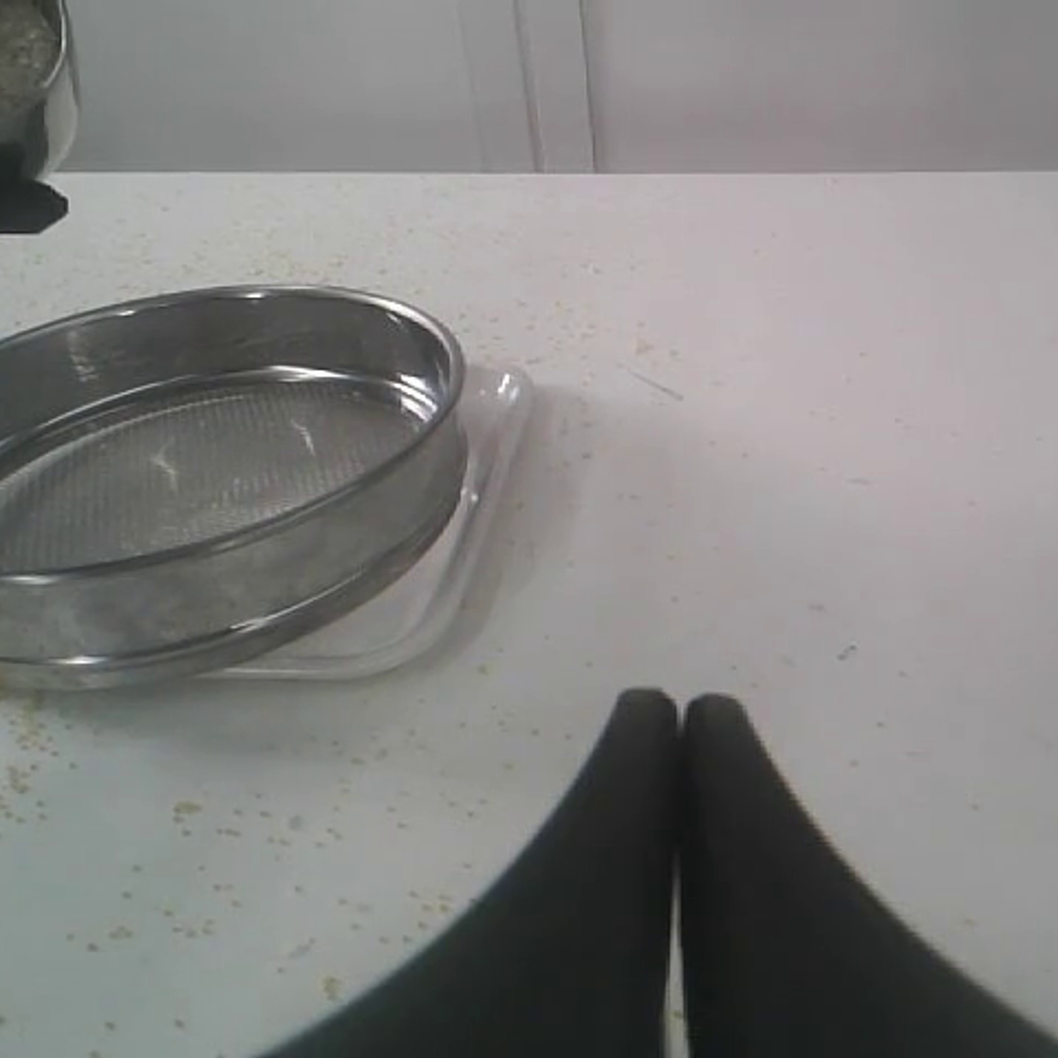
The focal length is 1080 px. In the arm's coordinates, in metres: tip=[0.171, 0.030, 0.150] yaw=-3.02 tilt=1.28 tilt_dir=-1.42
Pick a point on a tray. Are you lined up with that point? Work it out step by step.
Tray: at (483, 472)
Spot straight below the gripper: below the picture
Offset right in the picture ≈ -0.092 m
Offset up in the picture ≈ 0.273 m
Picture right, in the arm's axes = (cos(yaw), sin(yaw)) = (cos(-3.02), sin(-3.02)) = (-0.993, -0.121)
Picture up, in the arm's axes = (-sin(yaw), cos(yaw)) = (0.121, -0.993)
Move = offset right × picture right + offset up × picture up = -0.092 × (-0.993, -0.121) + 0.273 × (0.121, -0.993) = (0.124, -0.260) m
Goal = tip + move = (0.171, 0.030) + (0.124, -0.260) = (0.295, -0.230) m
Length of the move = √(0.124² + (-0.260)²) = 0.288 m
Lined up (within 0.02 m)? 0.288 ≥ 0.02, so no
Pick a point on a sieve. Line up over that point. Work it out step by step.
Sieve: at (197, 472)
Spot straight below the gripper: below the picture
Offset right in the picture ≈ -0.211 m
Offset up in the picture ≈ 0.285 m
Picture right, in the arm's axes = (cos(yaw), sin(yaw)) = (cos(-3.02), sin(-3.02)) = (-0.993, -0.121)
Picture up, in the arm's axes = (-sin(yaw), cos(yaw)) = (0.121, -0.993)
Move = offset right × picture right + offset up × picture up = -0.211 × (-0.993, -0.121) + 0.285 × (0.121, -0.993) = (0.244, -0.257) m
Goal = tip + move = (0.171, 0.030) + (0.244, -0.257) = (0.415, -0.227) m
Length of the move = √(0.244² + (-0.257)²) = 0.354 m
Lined up before moving (within 0.02 m)? 0.354 ≥ 0.02, so no
